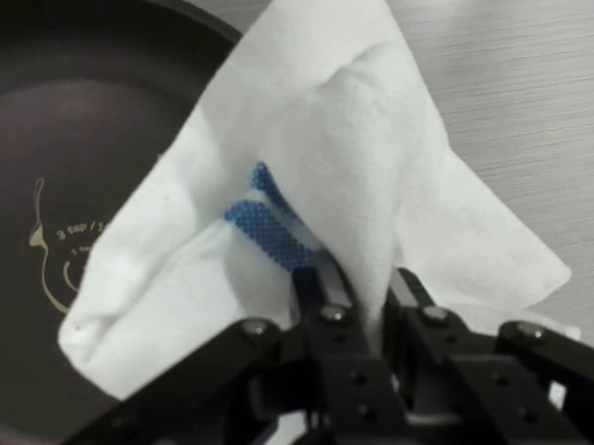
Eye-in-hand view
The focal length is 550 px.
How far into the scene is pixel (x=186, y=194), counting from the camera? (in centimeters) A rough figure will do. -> 17 centimeters
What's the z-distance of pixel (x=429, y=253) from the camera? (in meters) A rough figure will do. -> 0.17 meters
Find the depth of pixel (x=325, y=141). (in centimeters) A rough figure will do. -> 15 centimeters
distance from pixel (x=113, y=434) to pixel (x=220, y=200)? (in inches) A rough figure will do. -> 4 inches
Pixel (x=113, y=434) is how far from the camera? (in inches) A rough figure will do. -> 3 inches
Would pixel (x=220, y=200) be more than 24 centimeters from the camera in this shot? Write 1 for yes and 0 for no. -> 0
